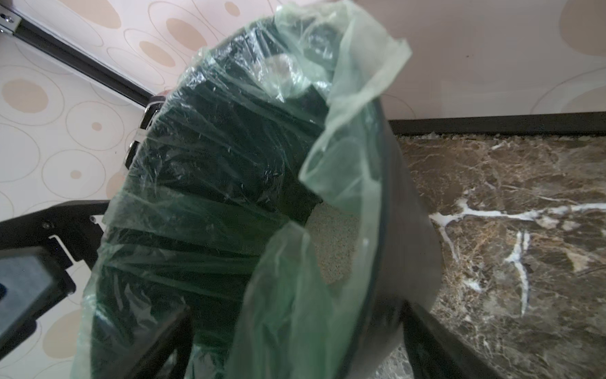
(1) Tell me how far into the scene the spot at pixel (275, 57) sits, measured from the camera.
[1] 7.3 centimeters
[2] 33.1 centimeters
[3] 15.6 centimeters
Solution: [3] 15.6 centimeters
(2) Tell me if the spot at pixel (229, 200) is beyond 50 centimeters from the camera.
[1] No
[2] Yes
Solution: [1] No
(3) What's the depth to the spot at pixel (560, 121)?
[1] 25.1 centimeters
[2] 41.8 centimeters
[3] 15.0 centimeters
Solution: [1] 25.1 centimeters
(4) The spot at pixel (66, 27) closer than the spot at pixel (510, 35)?
[1] Yes
[2] No
Solution: [2] No
(5) How far do you reckon the spot at pixel (510, 35) is from the spot at pixel (229, 200)?
[1] 15.9 centimeters
[2] 29.3 centimeters
[3] 8.7 centimeters
[4] 4.7 centimeters
Solution: [2] 29.3 centimeters
(6) Let me know the depth of the spot at pixel (46, 59).
[1] 72.2 centimeters
[2] 44.5 centimeters
Solution: [2] 44.5 centimeters
(7) depth from camera for the spot at pixel (69, 54)
[1] 96.1 centimeters
[2] 45.0 centimeters
Solution: [2] 45.0 centimeters
(8) Measure the spot at pixel (275, 57) to the spot at pixel (66, 27), straight line.
[1] 72.3 centimeters
[2] 50.8 centimeters
[3] 35.8 centimeters
Solution: [2] 50.8 centimeters
